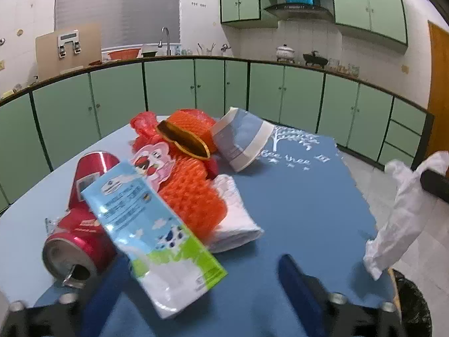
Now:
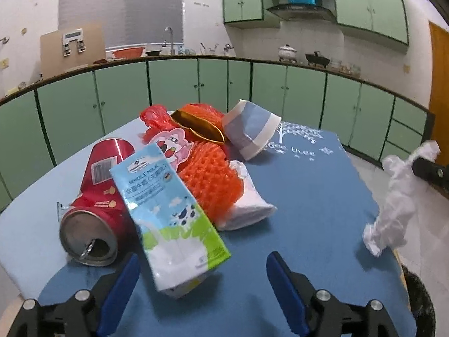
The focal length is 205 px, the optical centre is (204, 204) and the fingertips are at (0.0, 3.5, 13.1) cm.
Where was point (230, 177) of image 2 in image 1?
[210, 198]
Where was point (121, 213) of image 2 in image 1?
[103, 236]
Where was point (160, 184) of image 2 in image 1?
[139, 206]
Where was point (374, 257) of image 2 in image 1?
[371, 282]
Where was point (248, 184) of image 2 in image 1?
[235, 201]
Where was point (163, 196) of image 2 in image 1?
[144, 218]
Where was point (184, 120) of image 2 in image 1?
[169, 132]
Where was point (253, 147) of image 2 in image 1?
[244, 159]
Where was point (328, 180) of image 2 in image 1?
[323, 192]
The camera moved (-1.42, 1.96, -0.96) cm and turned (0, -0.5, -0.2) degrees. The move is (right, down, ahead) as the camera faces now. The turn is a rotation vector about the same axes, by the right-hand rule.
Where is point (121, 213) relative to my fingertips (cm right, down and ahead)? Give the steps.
In image 1: (103, 236)
Lens distortion: too large to triangulate
Estimated depth: about 15.7 cm
Right of the camera: about -6.8 cm
Down from the camera: about 0.7 cm
Offset = (right, down, depth) - fingertips = (-6.8, 0.7, 15.7) - (0.0, 3.5, 13.1) = (-6.8, -2.8, 2.6) cm
Between the fingers? no
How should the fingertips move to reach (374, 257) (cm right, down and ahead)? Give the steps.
In image 1: (371, 282)
Lens distortion: too large to triangulate
Estimated depth: about 15.1 cm
Right of the camera: about 17.7 cm
Down from the camera: about 5.5 cm
Offset = (right, down, depth) - fingertips = (17.7, 5.5, 15.1) - (0.0, 3.5, 13.1) = (17.7, 2.0, 2.0) cm
Between the fingers? no
